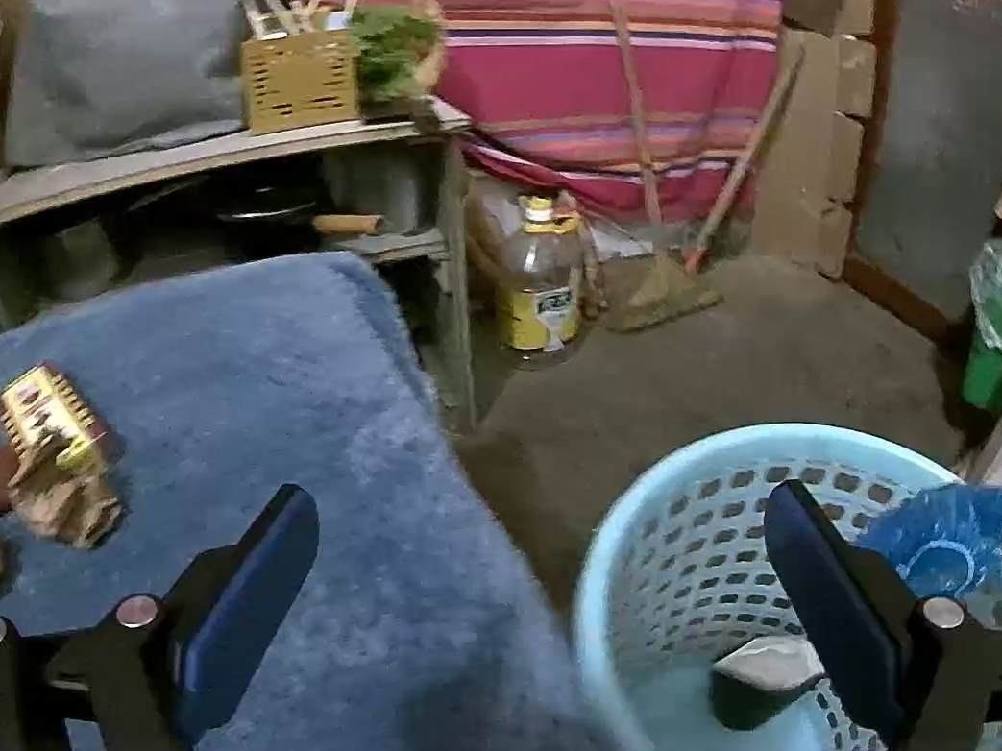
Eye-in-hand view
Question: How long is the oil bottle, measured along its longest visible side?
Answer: 0.341 m

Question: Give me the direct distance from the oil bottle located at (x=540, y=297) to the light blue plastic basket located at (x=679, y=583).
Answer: 0.831 m

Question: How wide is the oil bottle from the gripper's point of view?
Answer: 0.156 m

